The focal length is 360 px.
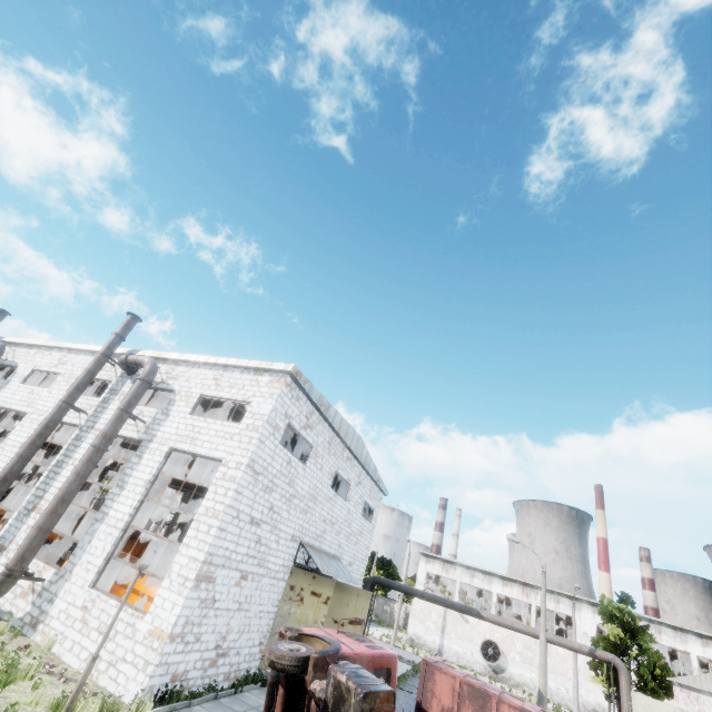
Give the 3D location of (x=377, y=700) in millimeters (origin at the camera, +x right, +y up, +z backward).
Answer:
(415, -6585, -6809)

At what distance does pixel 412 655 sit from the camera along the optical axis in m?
35.9

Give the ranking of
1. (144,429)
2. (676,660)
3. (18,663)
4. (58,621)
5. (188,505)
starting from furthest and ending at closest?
1. (676,660)
2. (188,505)
3. (144,429)
4. (58,621)
5. (18,663)

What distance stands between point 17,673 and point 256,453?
26.1ft

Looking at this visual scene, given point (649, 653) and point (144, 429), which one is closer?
point (144, 429)

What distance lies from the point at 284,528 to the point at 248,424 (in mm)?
5418

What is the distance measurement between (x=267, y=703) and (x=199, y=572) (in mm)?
4080

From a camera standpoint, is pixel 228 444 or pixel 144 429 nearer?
pixel 228 444

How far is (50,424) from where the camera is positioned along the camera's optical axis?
16.2 metres

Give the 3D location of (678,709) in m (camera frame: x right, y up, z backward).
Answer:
(15.82, -17.35, -17.48)

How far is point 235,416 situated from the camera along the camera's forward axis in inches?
978

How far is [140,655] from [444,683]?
9092 mm

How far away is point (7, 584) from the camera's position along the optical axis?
12.0 m

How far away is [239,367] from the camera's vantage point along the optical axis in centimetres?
1633

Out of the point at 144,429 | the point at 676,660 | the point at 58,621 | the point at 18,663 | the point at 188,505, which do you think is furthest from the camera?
the point at 676,660

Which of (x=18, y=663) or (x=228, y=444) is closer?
(x=18, y=663)

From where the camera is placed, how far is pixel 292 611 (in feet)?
54.0

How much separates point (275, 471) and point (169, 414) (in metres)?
5.50

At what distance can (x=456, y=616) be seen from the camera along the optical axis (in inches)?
1623

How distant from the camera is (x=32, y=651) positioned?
1099 centimetres

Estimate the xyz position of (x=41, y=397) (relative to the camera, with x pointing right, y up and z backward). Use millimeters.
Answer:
(-17173, -2280, -19453)

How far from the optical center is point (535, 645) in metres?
37.9

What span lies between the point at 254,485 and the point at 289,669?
6.33 metres
